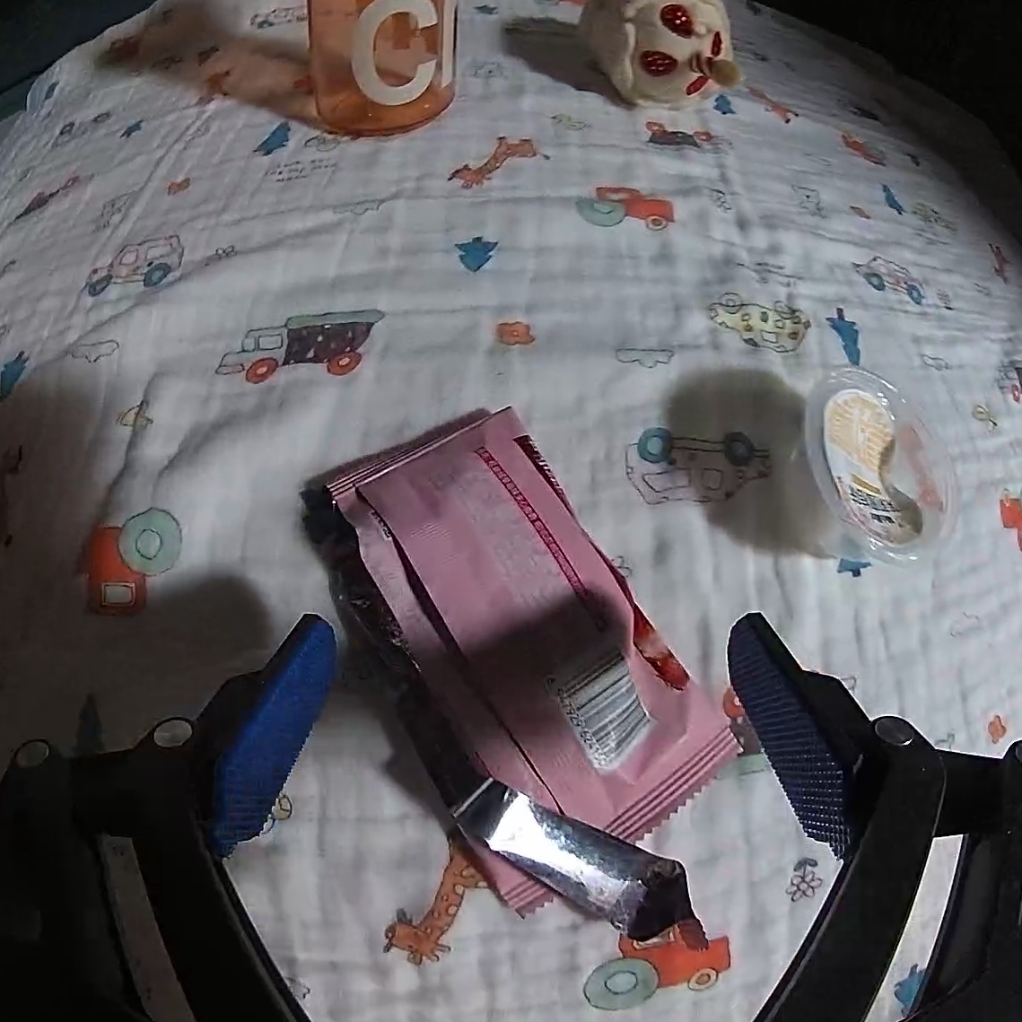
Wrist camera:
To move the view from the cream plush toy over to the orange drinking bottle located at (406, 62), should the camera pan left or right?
Left.
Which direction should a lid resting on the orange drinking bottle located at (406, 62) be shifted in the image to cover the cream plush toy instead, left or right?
Right.
